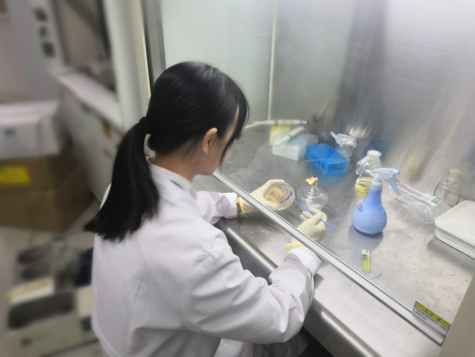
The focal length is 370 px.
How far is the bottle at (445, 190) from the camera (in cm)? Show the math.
Edges: (451, 168), (451, 206)
True span ≈ 13.3 cm
Apparent span = 206 - 168 = 38 px
Distance = focal length × true span / apparent span = 370 × 13.3 / 38 = 129.5 cm
